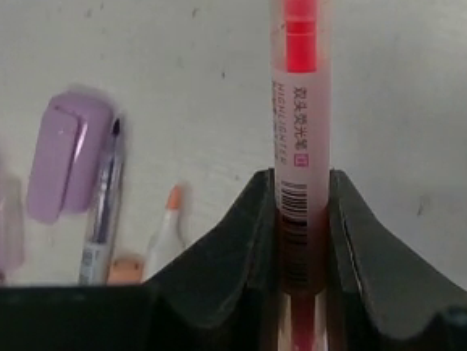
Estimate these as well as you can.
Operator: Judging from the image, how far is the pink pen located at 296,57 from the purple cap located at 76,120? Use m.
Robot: They're about 0.143 m apart.
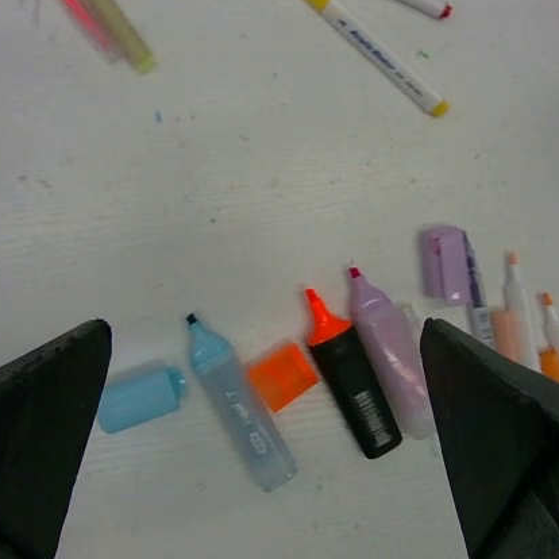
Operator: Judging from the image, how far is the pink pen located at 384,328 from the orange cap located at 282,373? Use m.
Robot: They're about 0.060 m apart.
